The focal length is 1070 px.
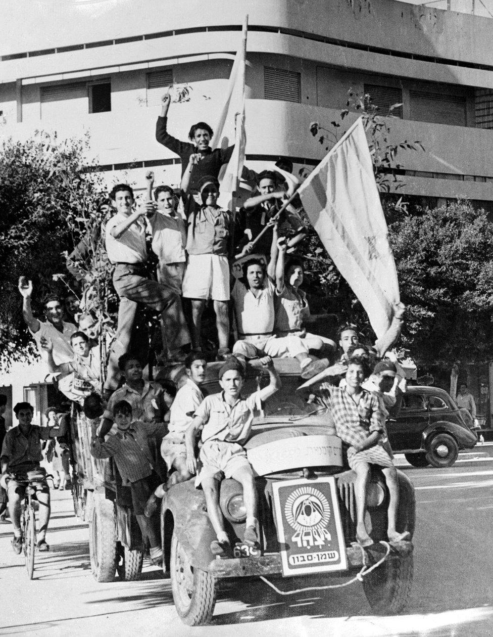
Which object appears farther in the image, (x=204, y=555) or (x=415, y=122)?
(x=415, y=122)

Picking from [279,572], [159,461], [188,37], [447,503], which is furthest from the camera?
[188,37]

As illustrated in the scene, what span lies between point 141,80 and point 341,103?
5425 mm

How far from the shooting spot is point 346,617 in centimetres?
753

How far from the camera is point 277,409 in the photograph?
26.8 feet

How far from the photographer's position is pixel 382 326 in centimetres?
899

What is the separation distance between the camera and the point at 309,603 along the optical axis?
800 cm

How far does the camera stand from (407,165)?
2967cm

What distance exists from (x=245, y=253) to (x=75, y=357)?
2.04 m

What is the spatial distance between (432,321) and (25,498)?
1557 centimetres

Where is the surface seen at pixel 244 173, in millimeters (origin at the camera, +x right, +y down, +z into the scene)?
(-23, -1459, 10758)

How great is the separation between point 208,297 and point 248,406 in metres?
1.63

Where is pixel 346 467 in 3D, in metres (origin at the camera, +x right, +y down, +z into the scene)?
(0.70, 1.05, 7.53)

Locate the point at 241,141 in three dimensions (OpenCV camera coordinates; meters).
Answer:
(-0.05, -1.71, 10.38)

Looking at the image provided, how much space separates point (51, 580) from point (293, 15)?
20748mm

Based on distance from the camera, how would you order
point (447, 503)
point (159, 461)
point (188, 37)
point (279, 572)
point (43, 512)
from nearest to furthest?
point (279, 572) → point (159, 461) → point (43, 512) → point (447, 503) → point (188, 37)

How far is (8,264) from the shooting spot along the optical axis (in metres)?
19.6

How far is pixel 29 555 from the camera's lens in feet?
32.4

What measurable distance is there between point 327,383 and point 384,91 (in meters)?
23.5

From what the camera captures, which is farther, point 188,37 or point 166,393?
point 188,37

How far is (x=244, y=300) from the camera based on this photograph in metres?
9.30

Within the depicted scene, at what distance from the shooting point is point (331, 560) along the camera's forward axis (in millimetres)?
7035

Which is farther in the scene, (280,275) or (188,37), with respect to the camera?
(188,37)
